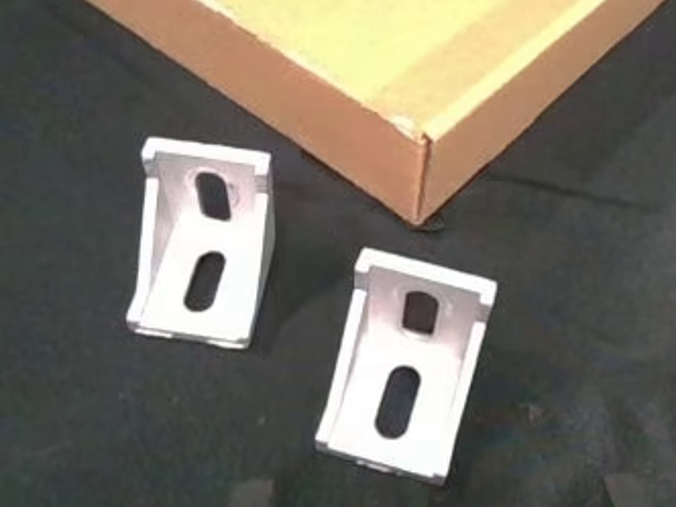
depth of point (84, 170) 271 mm.
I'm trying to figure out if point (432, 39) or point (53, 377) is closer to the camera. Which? The closer one is point (53, 377).
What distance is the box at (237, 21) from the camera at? It's 255 mm away.
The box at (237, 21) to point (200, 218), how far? My estimate is 65 mm.
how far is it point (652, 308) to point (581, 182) They're about 53 mm apart.
